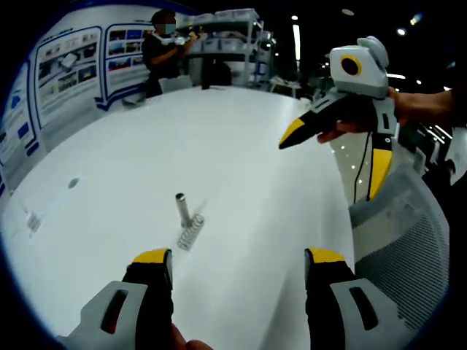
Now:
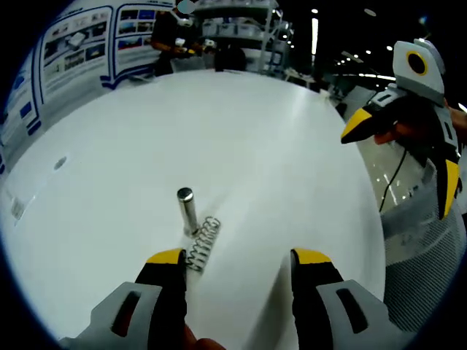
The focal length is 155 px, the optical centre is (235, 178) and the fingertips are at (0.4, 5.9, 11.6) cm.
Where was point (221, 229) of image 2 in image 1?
[205, 224]
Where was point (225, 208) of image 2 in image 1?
[210, 208]
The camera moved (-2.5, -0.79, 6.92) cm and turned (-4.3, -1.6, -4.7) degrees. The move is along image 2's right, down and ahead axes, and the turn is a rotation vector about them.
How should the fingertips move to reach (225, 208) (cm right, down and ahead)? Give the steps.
Match in image 1: (210, 208)
Lens distortion: small
Corrected for the turn = (210, 208) rotated by (4.3, 1.6, 4.7) degrees = (213, 194)
Shift in y = 194 - 208 = -14 px
Pixels from centre = 194 - 178 = 16 px
Depth = (focal length * move down - pixels from centre * move ahead) / shift = (155 * (-0.79) - 16 * 6.92) / (-14) = (-122.45 - 110.72) / (-14) = -233.17 / (-14) = 16.7 cm
Right of the camera = (x - centre x) * depth / focal length = (225 - 235) * 16.7 / 155 = -1.1 cm
Down from the camera = (y - centre y) * depth / focal length = (208 - 178) * 16.7 / 155 = 3.2 cm
Offset = (right, down, depth) - fingertips = (-1.1, 3.2, 16.7) - (0.4, 5.9, 11.6) = (-1.5, -2.7, 5.1) cm
Between the fingers? no
